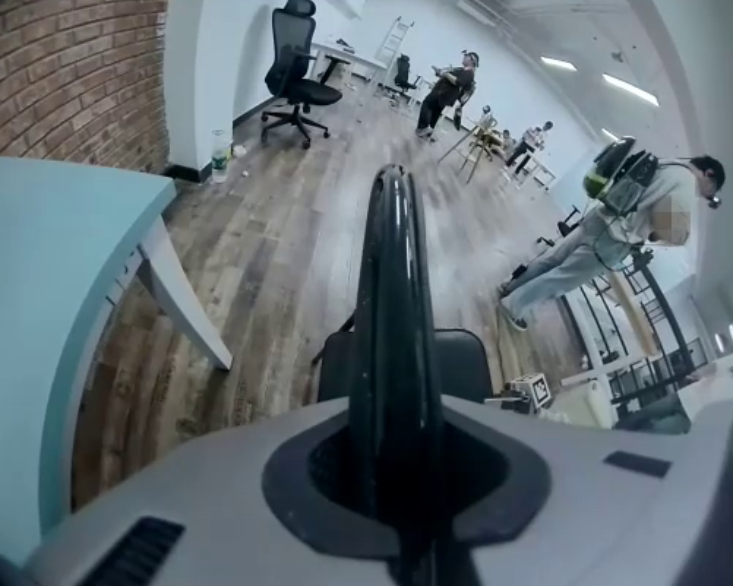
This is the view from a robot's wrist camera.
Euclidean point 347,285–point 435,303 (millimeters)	555
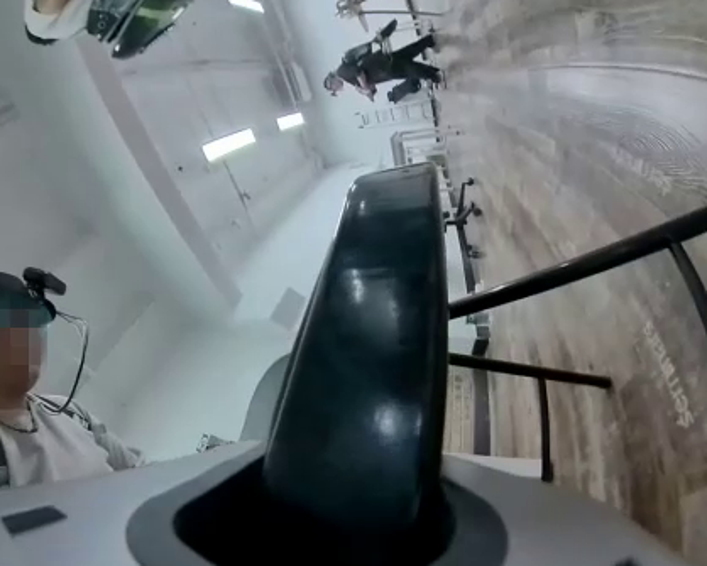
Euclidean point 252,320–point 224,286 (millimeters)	469
